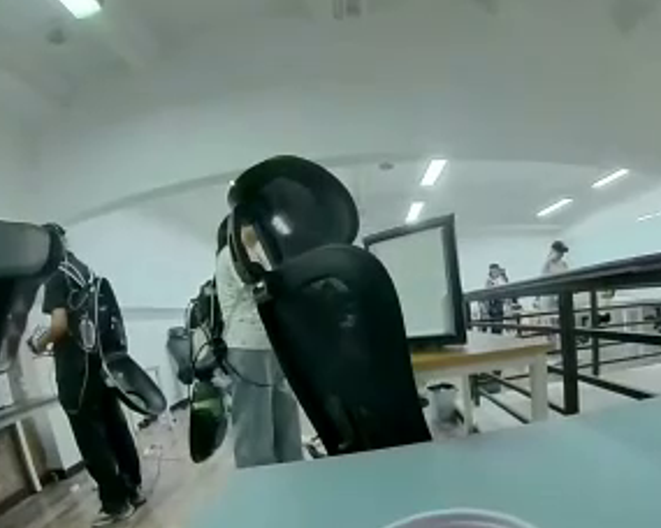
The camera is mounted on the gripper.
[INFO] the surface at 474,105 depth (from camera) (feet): 9.5
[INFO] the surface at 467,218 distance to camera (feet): 18.2
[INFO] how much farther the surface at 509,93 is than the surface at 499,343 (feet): 5.5
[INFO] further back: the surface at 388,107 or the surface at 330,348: surface at 388,107
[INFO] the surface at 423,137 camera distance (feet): 9.6
